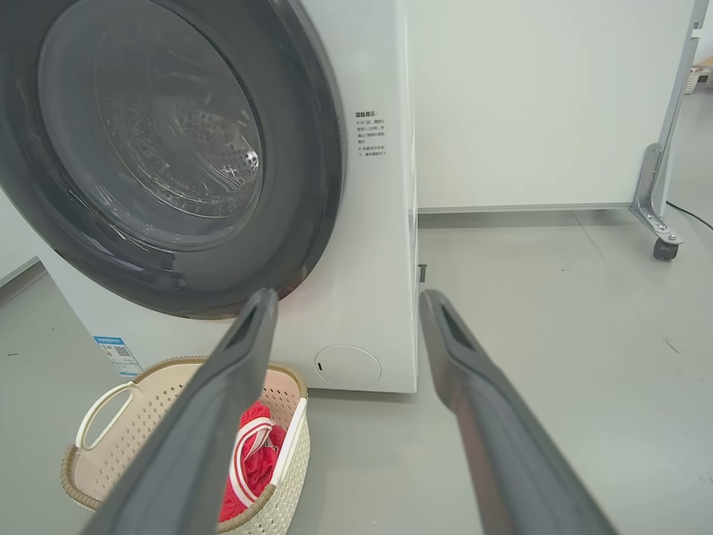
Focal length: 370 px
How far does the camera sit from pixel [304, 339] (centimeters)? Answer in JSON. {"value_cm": 51.7}
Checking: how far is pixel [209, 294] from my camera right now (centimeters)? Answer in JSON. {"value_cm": 44.0}
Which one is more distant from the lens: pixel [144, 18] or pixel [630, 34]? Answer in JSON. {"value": "pixel [630, 34]"}
